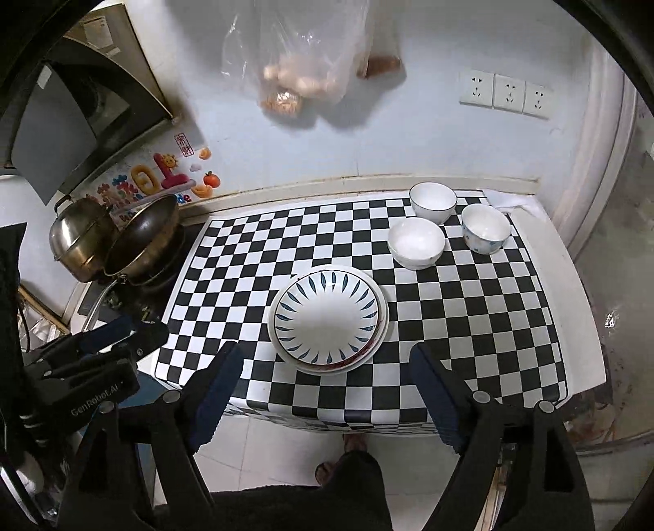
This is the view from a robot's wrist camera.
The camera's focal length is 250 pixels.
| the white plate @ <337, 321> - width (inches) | 7 |
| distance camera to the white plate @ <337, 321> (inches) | 16 |
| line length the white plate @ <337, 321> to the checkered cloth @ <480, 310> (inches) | 10 |
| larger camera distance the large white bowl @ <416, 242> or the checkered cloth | large white bowl |
